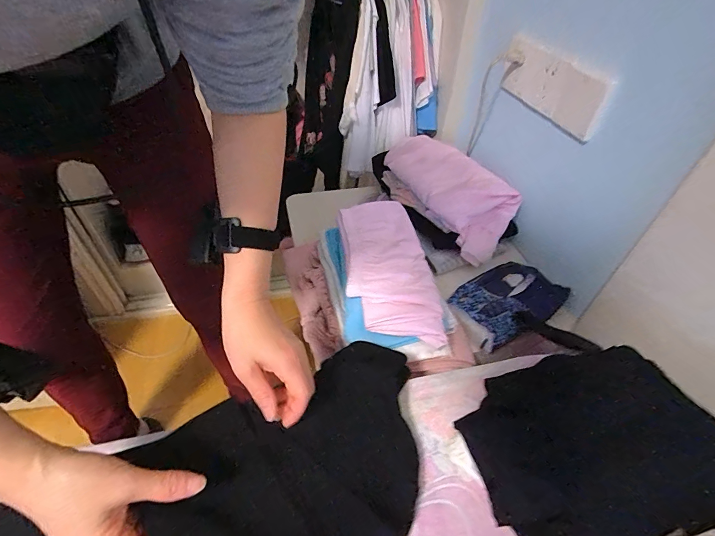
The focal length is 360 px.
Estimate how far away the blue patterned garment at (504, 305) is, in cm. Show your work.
Edge pixels: (473, 342), (569, 288)
True size ≈ 19.1 cm
Apparent size = √((569 - 473)² + (342 - 288)²) = 110 px
Distance = focal length × true size / apparent size = 360 × 19.1 / 110 = 62.5 cm
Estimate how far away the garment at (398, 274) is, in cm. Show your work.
Edge pixels: (384, 200), (435, 348)
True size ≈ 25.3 cm
Apparent size = √((435 - 384)² + (348 - 200)²) = 157 px
Distance = focal length × true size / apparent size = 360 × 25.3 / 157 = 58.0 cm
